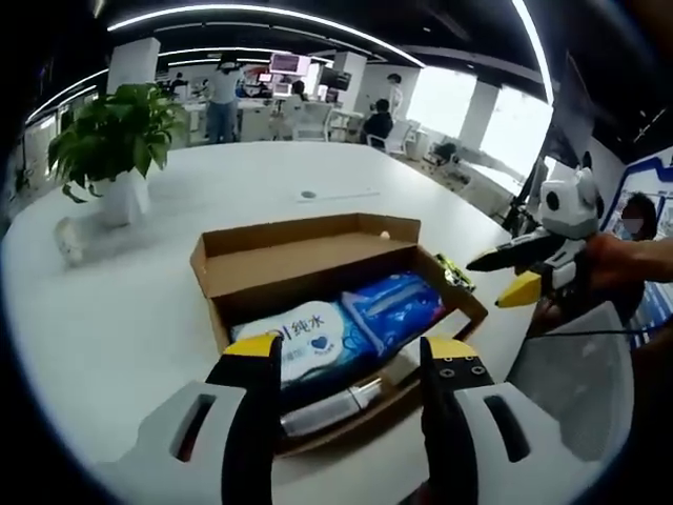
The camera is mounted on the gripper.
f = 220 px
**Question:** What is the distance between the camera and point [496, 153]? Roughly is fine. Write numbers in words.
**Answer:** One hundred forty-four inches.

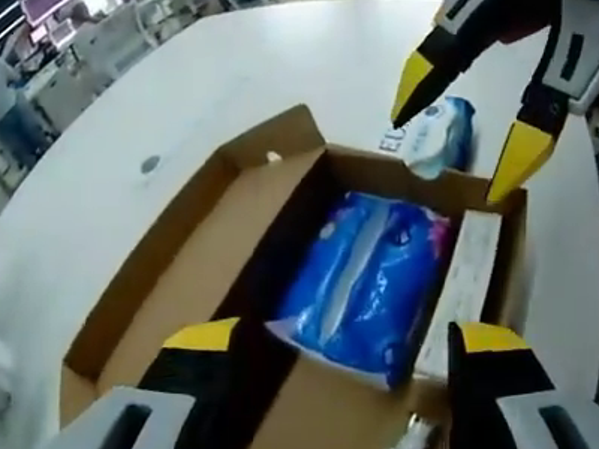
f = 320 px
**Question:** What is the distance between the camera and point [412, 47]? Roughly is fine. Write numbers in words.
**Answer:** Eighteen inches.

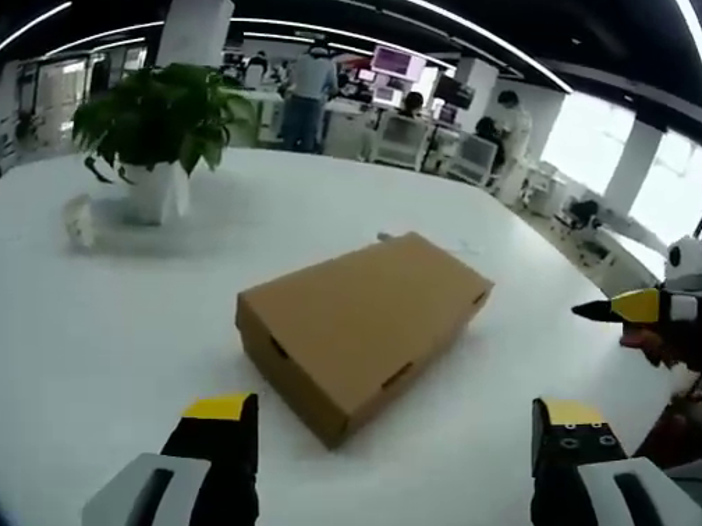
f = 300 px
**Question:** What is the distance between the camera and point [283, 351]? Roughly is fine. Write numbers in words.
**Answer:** Nine inches.

